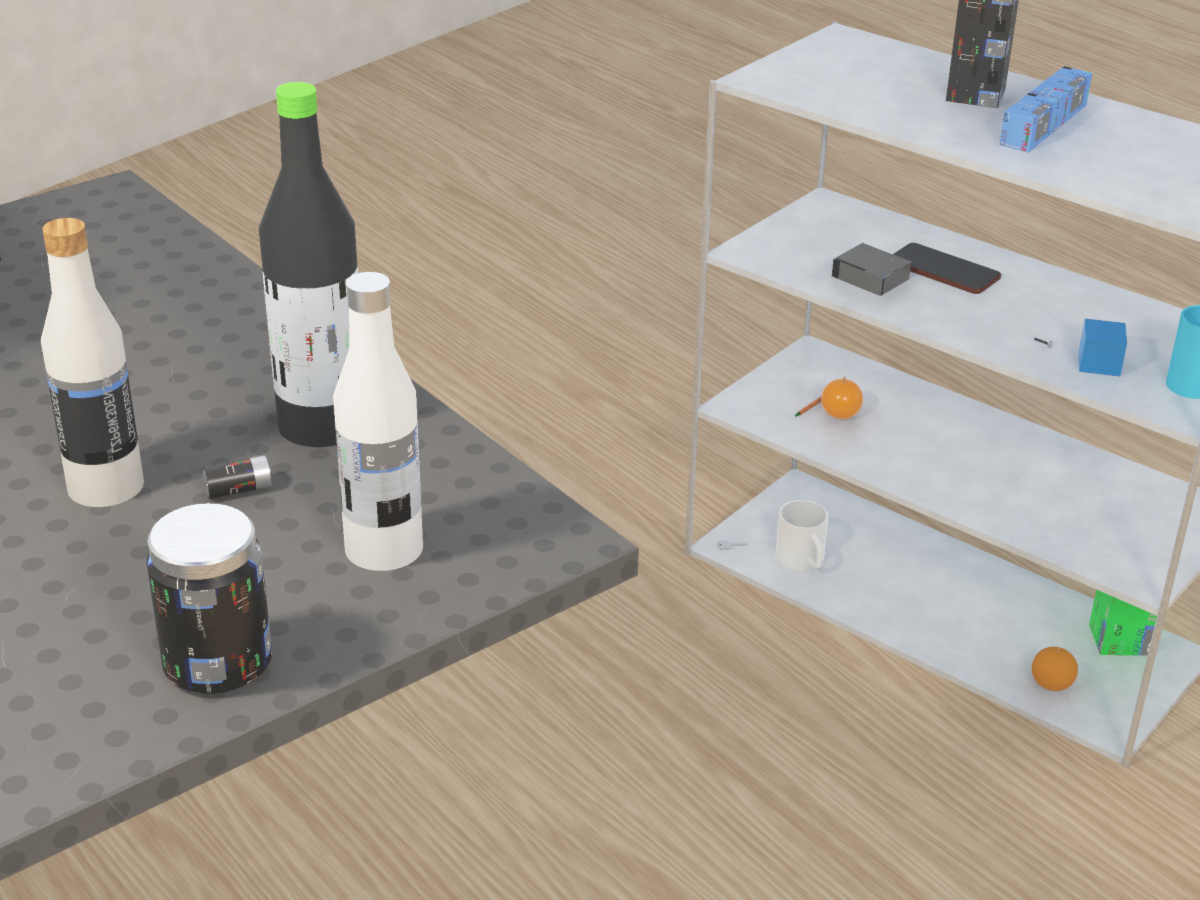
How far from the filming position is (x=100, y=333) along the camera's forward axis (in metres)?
1.349

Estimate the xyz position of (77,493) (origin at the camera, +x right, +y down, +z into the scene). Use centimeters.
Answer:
(-41.4, 3.4, 141.8)

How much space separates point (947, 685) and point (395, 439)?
5.029 feet

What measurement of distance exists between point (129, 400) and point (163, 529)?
0.228 m

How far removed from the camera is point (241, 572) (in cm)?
119.4

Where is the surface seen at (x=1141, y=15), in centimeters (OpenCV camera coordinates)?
(152.8, -122.6, 505.1)

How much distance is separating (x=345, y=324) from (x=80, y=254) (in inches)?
8.75

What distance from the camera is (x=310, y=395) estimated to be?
4.820ft

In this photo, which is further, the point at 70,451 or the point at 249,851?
the point at 249,851

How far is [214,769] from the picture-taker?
1.204 m

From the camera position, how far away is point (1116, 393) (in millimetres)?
2293

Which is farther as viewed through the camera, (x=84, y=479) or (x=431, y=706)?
(x=431, y=706)

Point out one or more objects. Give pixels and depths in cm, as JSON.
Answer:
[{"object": "bottle", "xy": [87, 377], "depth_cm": 135.6}, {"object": "battery", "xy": [236, 477], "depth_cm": 142.2}]

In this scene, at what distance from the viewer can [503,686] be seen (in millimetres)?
2616

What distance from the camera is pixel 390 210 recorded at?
3.926m

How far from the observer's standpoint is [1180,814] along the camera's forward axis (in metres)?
2.422

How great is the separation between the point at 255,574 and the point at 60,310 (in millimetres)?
286

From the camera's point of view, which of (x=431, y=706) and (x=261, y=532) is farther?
(x=431, y=706)
